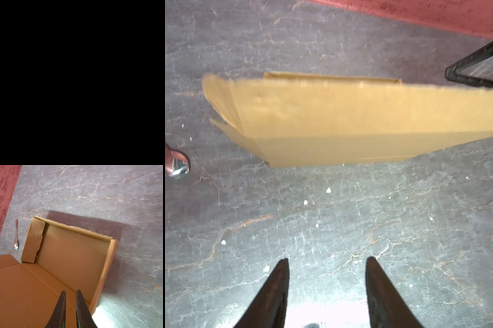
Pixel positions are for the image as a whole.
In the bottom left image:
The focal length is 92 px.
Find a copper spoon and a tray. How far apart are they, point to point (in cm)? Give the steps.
Copper spoon: at (16, 236), depth ≈ 48.0 cm
Tray: at (71, 256), depth ≈ 28.1 cm
Gap across the image ≈ 29.4 cm
Depth gap = 48.0 - 28.1 = 19.9 cm
Distance = sqrt(gap across the image^2 + depth gap^2) = sqrt(29.4^2 + 19.9^2) = 35.5 cm
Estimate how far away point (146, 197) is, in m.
0.197
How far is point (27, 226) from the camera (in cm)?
43.6
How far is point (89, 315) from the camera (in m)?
0.064
